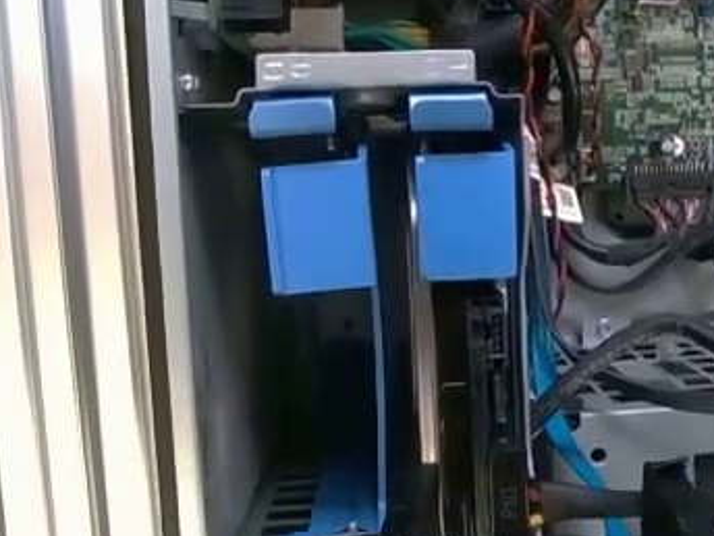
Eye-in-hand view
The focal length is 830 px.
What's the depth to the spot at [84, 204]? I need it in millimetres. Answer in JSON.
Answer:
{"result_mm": 322}
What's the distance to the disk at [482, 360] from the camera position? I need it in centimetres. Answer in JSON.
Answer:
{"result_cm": 17.8}
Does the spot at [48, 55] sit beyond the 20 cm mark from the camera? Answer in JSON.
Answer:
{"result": true}
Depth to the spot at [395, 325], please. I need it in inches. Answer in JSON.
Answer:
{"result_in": 7.8}
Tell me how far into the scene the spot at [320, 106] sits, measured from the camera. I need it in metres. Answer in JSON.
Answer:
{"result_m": 0.166}
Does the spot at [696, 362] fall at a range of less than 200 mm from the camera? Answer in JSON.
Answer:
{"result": false}
